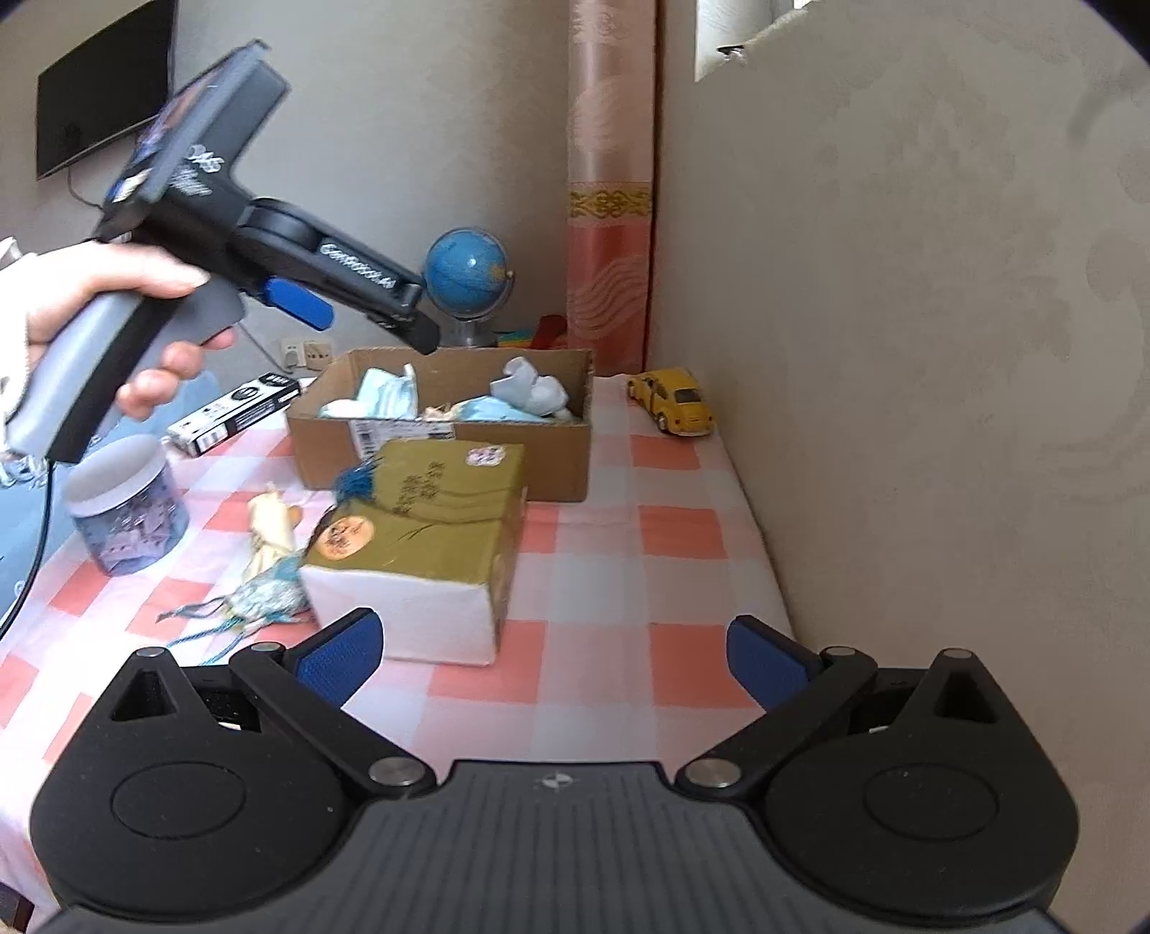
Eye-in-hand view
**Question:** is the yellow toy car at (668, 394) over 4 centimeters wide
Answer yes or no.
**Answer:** yes

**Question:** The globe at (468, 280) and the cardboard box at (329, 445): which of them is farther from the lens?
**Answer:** The globe is the farther one.

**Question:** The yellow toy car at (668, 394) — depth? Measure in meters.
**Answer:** I'd say 0.469 meters.

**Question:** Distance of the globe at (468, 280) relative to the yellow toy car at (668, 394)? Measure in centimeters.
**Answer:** roughly 78.9 centimeters

